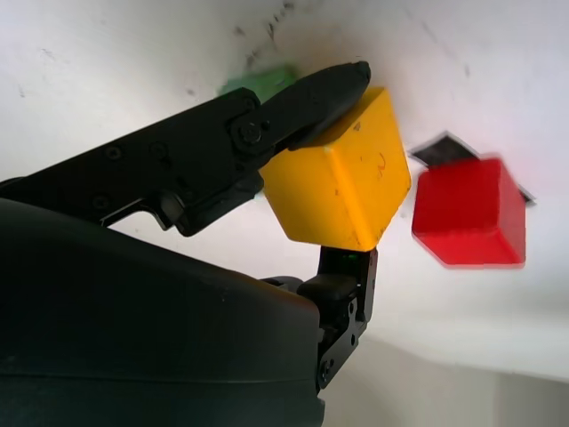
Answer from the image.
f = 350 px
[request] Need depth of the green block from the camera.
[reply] 7.6 inches
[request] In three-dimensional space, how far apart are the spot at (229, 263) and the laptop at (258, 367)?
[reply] There isn't a laptop in this view.
